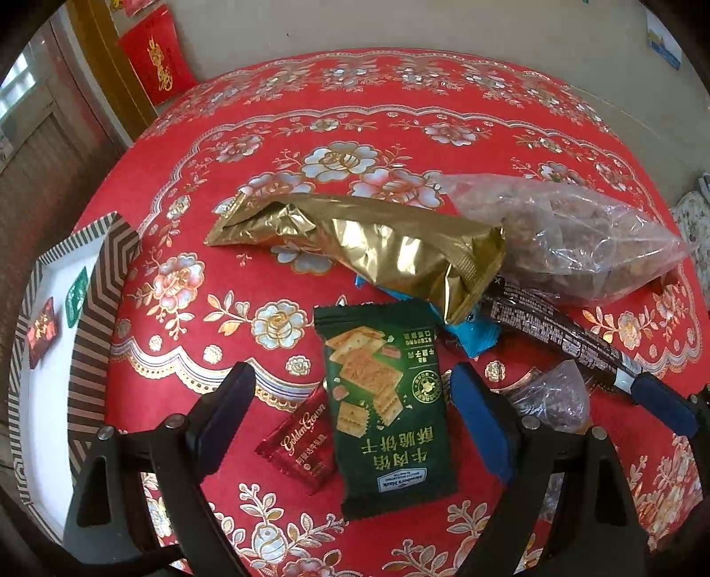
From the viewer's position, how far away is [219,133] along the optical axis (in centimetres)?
24.7

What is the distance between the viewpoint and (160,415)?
4.80 inches

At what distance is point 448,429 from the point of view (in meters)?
0.110

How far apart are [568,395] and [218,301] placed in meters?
0.185

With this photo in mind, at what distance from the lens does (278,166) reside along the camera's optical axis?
0.201 metres

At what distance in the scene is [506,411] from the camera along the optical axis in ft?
0.243

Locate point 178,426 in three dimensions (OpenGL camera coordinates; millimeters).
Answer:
(-53, -41, -64)

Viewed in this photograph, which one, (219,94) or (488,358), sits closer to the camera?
(488,358)

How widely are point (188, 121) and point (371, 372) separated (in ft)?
1.383

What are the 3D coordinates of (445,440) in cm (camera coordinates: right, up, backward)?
(4.0, -6.2, -9.8)

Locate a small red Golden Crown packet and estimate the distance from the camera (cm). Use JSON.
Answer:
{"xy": [301, 444], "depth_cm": 10.9}

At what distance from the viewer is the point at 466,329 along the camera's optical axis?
0.115 m

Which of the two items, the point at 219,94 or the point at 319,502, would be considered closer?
the point at 319,502

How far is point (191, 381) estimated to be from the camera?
0.428 feet

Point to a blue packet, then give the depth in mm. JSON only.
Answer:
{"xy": [475, 333], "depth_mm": 114}

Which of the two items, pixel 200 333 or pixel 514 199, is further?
pixel 200 333

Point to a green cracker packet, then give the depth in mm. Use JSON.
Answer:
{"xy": [386, 413], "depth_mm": 100}

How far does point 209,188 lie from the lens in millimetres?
200

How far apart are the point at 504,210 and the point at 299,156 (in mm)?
175

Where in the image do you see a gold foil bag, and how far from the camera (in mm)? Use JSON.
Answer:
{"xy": [377, 249], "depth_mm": 99}

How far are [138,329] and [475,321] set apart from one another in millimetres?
209
